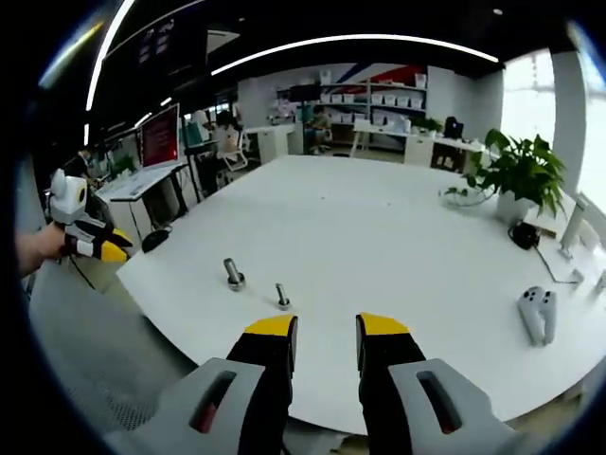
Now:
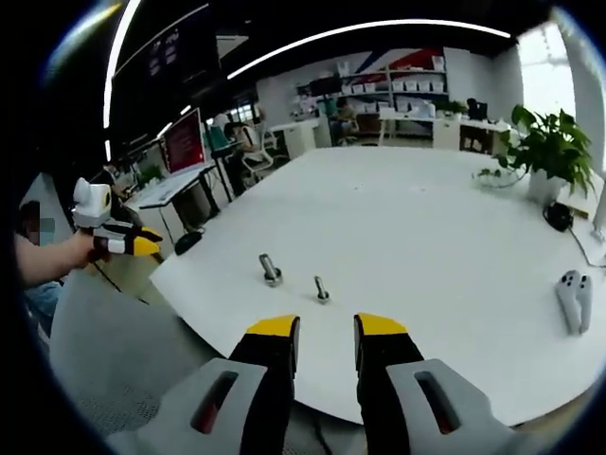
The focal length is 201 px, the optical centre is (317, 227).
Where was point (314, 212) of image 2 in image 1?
[281, 219]
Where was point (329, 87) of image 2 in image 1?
[309, 94]
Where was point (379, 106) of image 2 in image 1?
[355, 117]
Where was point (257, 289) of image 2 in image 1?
[220, 292]
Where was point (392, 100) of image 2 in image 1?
[369, 112]
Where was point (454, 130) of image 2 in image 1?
[427, 147]
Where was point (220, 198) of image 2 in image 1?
[189, 198]
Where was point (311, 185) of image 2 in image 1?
[279, 191]
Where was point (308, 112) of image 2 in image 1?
[284, 117]
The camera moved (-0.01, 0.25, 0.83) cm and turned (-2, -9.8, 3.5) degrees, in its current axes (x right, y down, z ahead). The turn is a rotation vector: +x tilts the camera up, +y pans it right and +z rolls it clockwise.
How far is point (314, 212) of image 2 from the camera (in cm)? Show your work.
In image 1: (281, 219)
Lens distortion: small
With the camera's turn undone = (281, 219) rotated by (2, 9.8, -3.5) degrees = (315, 213)
Shift in x = 315 - 314 = 1 px, too small to triangulate
Estimated depth: about 57.5 cm
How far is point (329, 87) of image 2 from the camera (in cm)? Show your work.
In image 1: (309, 94)
Lens distortion: too large to triangulate
Estimated depth: about 326.5 cm
